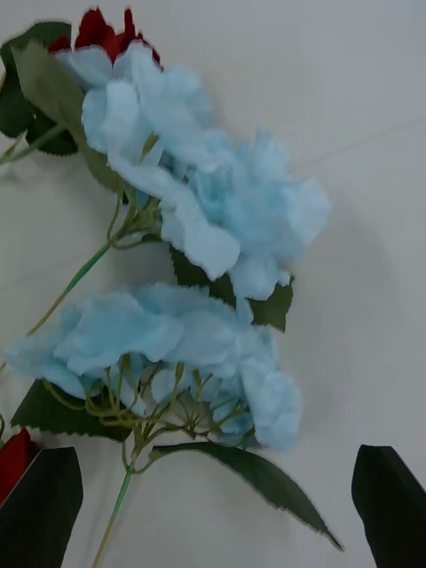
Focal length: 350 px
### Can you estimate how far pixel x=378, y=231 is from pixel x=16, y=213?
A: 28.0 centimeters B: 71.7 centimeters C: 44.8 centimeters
A

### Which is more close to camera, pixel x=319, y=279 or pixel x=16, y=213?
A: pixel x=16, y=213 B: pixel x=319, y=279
B

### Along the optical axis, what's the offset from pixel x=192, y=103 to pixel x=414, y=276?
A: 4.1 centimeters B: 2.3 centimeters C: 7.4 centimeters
C

